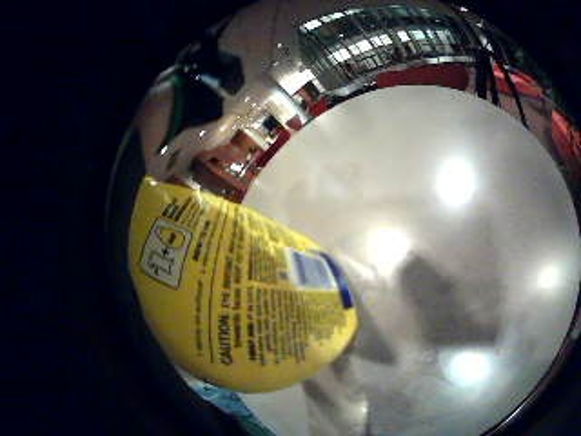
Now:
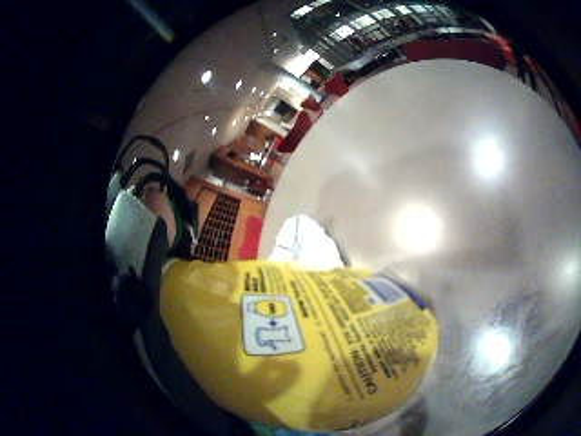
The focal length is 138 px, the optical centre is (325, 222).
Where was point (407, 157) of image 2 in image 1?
[331, 164]
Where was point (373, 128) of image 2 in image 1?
[319, 146]
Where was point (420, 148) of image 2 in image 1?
[341, 157]
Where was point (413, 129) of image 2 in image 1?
[341, 145]
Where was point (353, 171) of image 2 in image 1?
[297, 178]
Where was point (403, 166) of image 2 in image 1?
[327, 171]
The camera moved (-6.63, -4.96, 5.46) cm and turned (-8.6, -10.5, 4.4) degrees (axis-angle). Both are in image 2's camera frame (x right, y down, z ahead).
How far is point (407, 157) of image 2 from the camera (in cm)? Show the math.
In image 1: (331, 164)
Lens distortion: too large to triangulate
Depth by eye ≈ 15.2 cm
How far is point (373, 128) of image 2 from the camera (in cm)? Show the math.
In image 1: (319, 146)
Lens distortion: too large to triangulate
Depth by eye ≈ 22.0 cm
